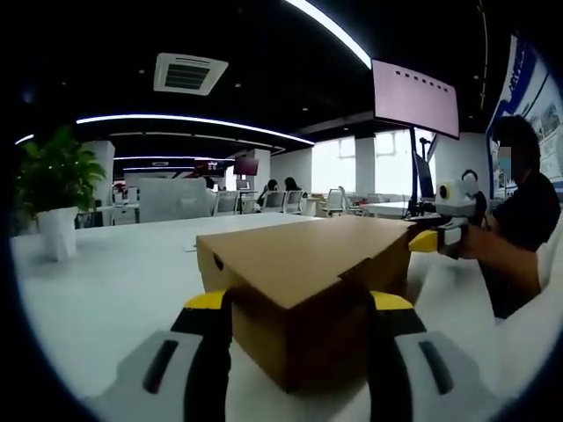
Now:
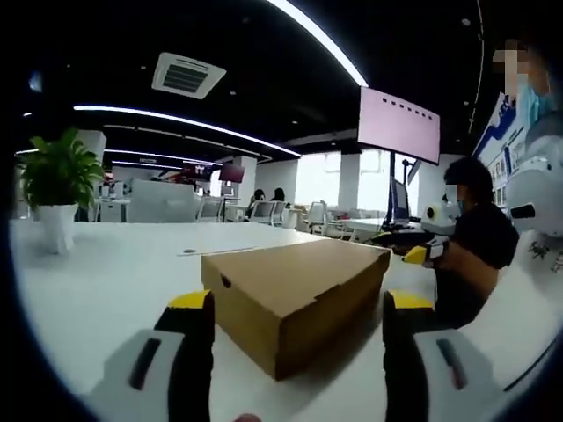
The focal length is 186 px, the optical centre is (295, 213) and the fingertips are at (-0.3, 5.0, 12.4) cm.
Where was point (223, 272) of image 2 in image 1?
[215, 251]
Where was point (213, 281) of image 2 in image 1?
[209, 266]
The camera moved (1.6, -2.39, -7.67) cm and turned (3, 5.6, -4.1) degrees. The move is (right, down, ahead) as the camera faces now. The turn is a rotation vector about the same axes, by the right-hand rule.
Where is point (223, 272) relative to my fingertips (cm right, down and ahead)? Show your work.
In image 1: (215, 251)
Lens distortion: too large to triangulate
Depth ≈ 18.0 cm
Right of the camera ≈ -7.7 cm
Down from the camera ≈ 6.3 cm
Offset = (right, down, depth) − fingertips = (-7.7, 6.3, 18.0) − (-0.3, 5.0, 12.4) = (-7.4, 1.3, 5.6) cm
Between the fingers? no
